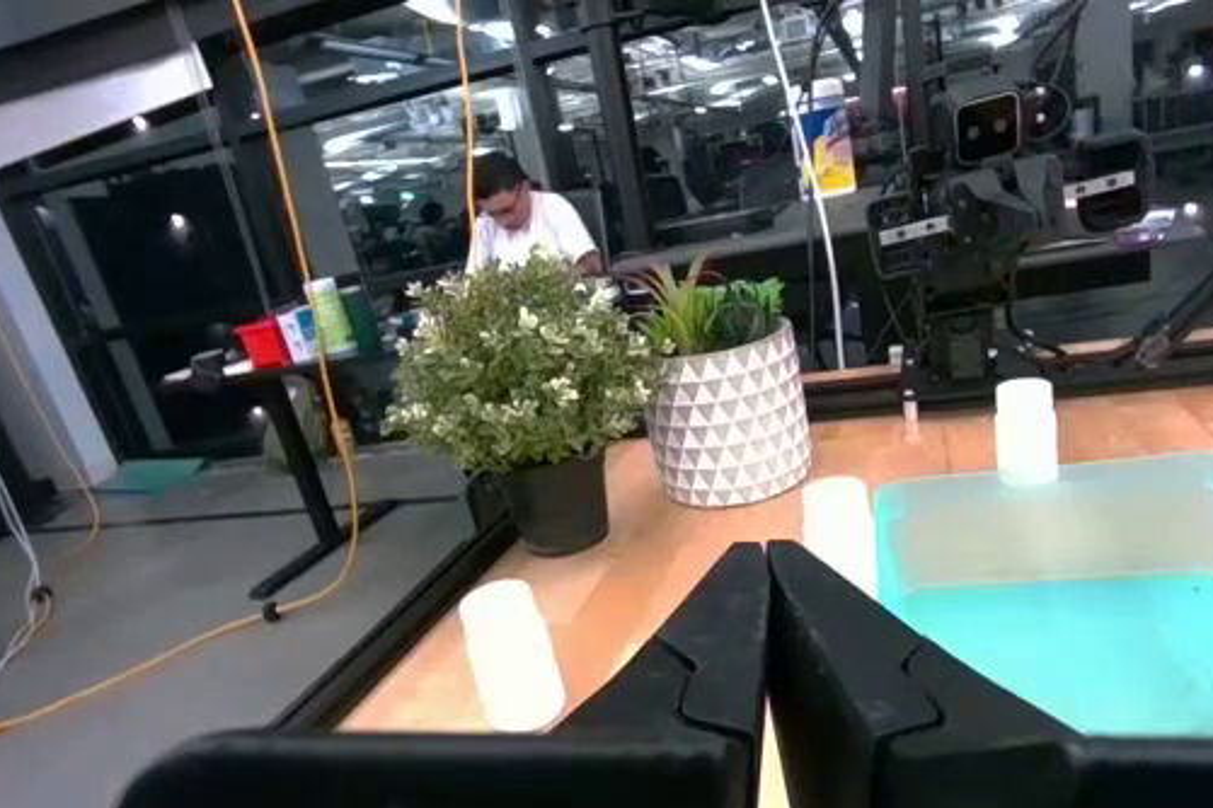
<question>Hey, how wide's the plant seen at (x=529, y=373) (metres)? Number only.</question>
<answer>0.174</answer>
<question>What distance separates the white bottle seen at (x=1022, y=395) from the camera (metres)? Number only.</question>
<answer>0.542</answer>
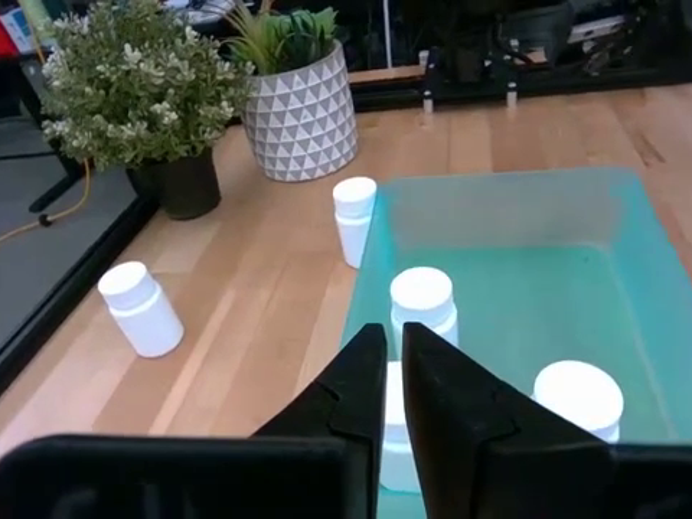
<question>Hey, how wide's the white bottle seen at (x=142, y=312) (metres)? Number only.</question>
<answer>0.039</answer>
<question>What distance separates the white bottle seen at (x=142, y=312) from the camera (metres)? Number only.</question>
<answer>0.347</answer>
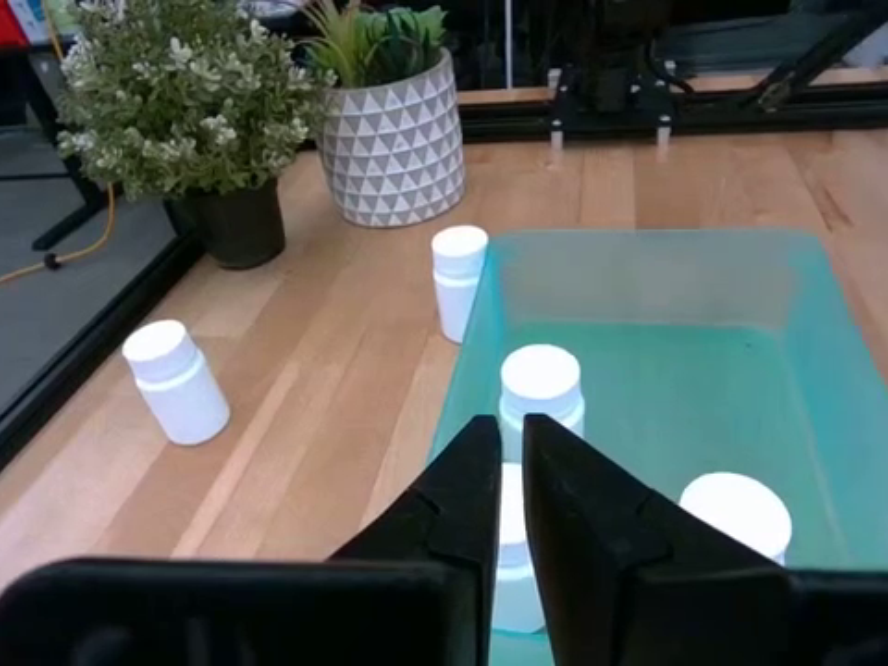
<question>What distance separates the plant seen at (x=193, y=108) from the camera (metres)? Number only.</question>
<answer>0.400</answer>
